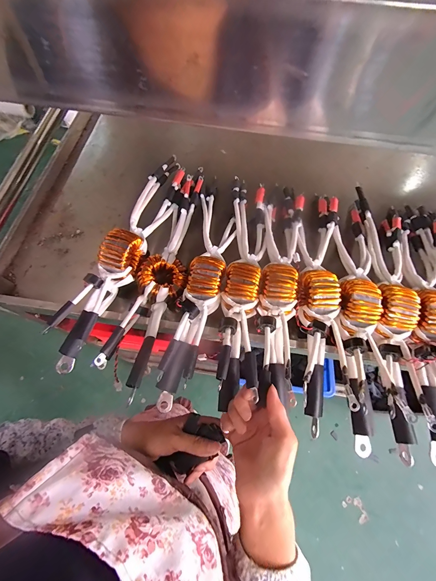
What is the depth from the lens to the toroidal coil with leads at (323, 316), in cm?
39.6
